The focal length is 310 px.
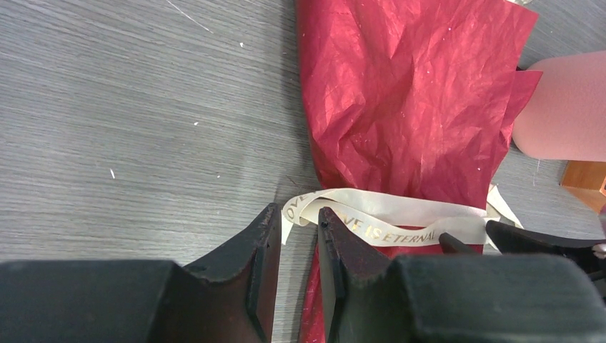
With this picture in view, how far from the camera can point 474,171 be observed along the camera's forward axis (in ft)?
0.95

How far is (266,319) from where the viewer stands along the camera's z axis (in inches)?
3.63

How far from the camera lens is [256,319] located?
0.07m

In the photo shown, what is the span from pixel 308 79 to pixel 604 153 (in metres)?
0.32

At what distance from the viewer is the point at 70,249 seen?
218 millimetres

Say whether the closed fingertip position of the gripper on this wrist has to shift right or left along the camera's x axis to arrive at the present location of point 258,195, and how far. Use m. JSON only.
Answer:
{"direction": "left", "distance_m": 0.036}

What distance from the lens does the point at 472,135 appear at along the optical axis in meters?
0.29

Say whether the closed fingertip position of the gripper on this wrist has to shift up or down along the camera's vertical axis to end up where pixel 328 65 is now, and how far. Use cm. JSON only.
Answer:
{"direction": "up", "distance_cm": 9.4}

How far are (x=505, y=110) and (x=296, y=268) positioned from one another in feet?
0.81

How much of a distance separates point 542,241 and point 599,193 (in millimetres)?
316

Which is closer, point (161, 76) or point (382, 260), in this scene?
point (382, 260)

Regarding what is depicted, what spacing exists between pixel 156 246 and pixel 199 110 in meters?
0.11

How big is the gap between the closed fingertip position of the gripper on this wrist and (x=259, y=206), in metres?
0.13

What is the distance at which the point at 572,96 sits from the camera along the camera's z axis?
0.31m

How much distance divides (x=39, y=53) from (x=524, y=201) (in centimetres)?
54.2

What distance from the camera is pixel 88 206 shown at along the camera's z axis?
21.9cm

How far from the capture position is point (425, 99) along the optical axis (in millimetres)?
277

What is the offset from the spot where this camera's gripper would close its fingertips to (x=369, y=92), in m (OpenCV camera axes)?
(0.052, -0.078, 0.080)

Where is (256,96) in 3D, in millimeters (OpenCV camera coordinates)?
(-39, -64, 256)

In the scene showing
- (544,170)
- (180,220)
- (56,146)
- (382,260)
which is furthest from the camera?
(544,170)

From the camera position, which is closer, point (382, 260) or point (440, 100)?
point (382, 260)

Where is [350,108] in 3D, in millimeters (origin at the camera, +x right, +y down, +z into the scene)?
(35, -47, 227)

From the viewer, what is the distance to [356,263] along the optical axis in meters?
0.08

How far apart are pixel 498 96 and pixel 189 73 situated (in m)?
0.27

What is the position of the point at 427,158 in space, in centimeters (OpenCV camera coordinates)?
(11.9, -1.5, 29.4)

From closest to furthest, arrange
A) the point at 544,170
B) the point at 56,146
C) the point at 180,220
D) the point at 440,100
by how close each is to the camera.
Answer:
1. the point at 56,146
2. the point at 180,220
3. the point at 440,100
4. the point at 544,170

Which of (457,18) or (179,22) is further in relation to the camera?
(457,18)
